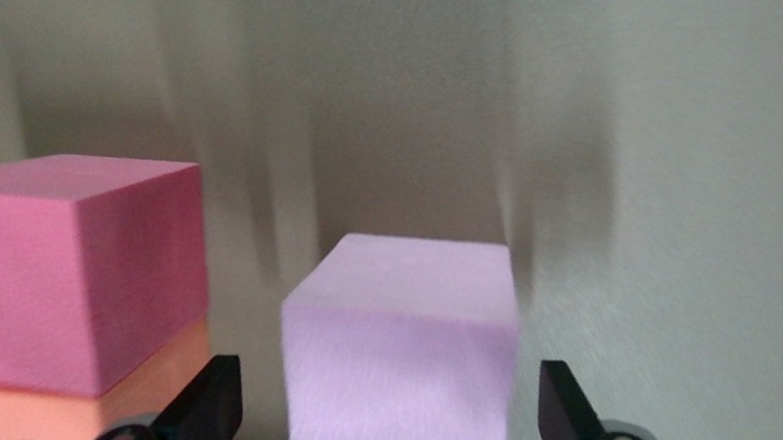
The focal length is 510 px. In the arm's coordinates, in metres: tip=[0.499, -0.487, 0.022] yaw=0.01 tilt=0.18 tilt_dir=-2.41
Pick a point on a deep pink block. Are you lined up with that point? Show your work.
Deep pink block: at (102, 266)
Going straight down, the gripper lands at: (391, 386)
Error right in the image ≈ -0.080 m
Error up in the image ≈ 0.046 m
Image right, in the arm's axes = (cos(yaw), sin(yaw)) = (cos(0.01), sin(0.01)) = (1.000, 0.010)
Image up, in the arm's axes = (-sin(yaw), cos(yaw)) = (-0.010, 1.000)
Move = error right × image right + error up × image up = -0.080 × (1.000, 0.010) + 0.046 × (-0.010, 1.000) = (-0.080, 0.045) m
New position = tip + move = (0.499, -0.487) + (-0.080, 0.045) = (0.419, -0.442) m
Length of the move = √((-0.080)² + 0.045²) = 0.092 m
Lined up (within 0.02 m)? 0.092 ≥ 0.02, so no
